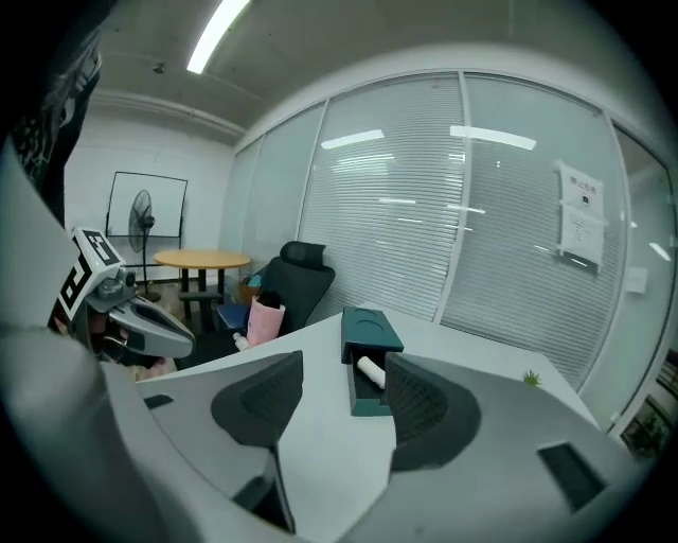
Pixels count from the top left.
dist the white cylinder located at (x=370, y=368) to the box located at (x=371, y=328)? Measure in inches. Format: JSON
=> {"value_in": 5.6}
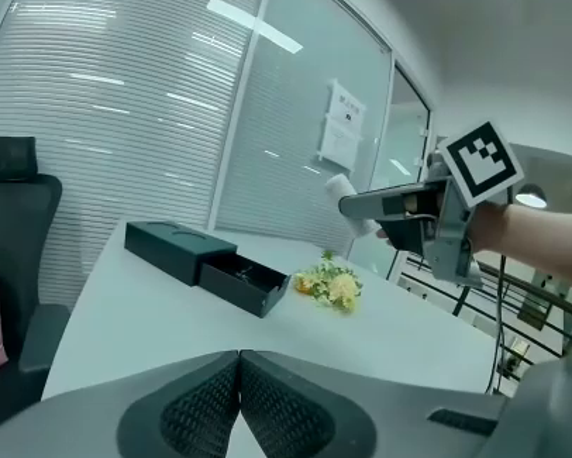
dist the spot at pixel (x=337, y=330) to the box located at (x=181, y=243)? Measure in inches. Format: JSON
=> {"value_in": 13.7}
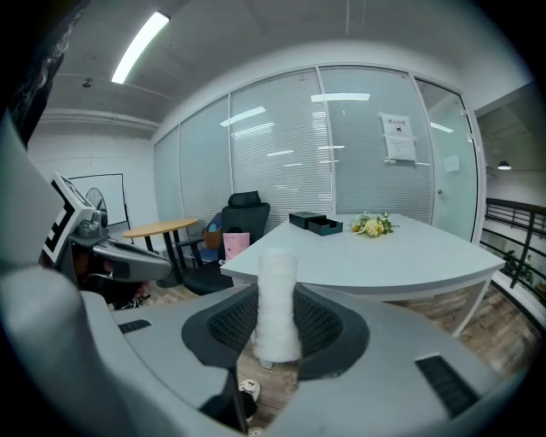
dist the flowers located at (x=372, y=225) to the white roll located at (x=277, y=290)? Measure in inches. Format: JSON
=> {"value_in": 24.1}
